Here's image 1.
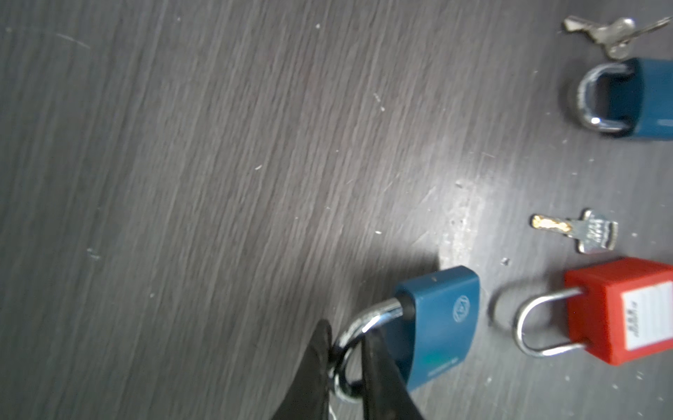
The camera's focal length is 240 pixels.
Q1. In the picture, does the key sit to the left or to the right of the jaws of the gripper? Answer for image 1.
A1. right

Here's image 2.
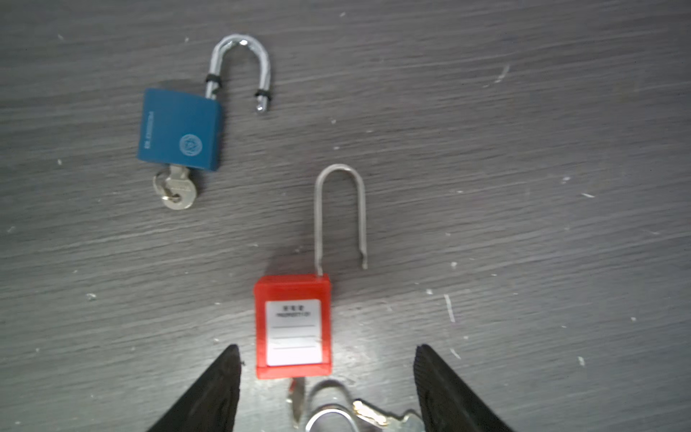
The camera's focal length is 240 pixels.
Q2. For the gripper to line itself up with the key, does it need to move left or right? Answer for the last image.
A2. left

